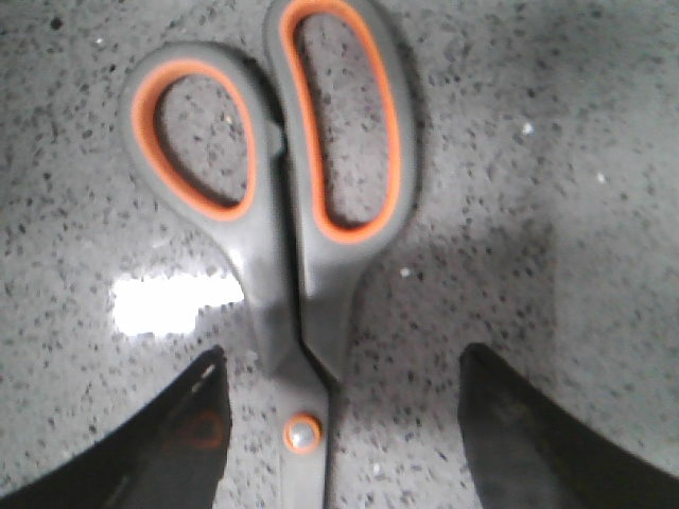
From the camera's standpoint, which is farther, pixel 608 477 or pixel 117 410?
pixel 117 410

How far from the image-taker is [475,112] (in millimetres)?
147

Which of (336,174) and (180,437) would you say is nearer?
(180,437)

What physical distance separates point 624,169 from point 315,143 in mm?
87

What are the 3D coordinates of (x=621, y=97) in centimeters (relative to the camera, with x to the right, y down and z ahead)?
(7.7, -4.1, 14.6)

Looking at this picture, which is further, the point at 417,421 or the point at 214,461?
the point at 417,421

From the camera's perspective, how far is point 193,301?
0.153 meters

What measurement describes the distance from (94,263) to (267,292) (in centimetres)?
5.3

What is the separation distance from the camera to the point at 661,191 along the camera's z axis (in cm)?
14.7

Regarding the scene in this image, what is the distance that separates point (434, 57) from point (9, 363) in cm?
15.3

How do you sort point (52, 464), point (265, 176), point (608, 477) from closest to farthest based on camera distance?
point (608, 477)
point (265, 176)
point (52, 464)

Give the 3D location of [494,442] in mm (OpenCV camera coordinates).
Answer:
(27, 36, 94)

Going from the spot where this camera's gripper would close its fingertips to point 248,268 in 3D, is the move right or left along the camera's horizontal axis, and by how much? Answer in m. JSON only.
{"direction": "left", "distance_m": 0.027}

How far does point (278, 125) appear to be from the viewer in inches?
5.48

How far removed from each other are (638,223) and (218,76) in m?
0.123

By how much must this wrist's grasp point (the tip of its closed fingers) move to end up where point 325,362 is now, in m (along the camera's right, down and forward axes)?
(-0.006, 0.001, 0.027)

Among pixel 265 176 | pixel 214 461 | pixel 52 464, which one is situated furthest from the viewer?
pixel 52 464

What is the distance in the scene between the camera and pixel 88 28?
14.7 cm

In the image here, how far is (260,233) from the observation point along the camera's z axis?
140 mm

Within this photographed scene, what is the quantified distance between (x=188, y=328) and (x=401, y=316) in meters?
0.063

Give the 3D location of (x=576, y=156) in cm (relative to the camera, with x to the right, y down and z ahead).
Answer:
(6.6, -2.4, 14.7)

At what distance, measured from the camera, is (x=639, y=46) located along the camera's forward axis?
0.145m

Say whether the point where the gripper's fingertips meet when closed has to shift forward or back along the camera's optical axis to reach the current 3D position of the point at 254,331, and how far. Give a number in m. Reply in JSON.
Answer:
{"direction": "forward", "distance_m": 0.028}

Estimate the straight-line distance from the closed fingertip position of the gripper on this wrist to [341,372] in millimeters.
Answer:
29

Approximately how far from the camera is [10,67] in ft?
0.489

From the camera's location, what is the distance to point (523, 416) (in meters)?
0.083

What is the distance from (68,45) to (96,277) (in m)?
0.066
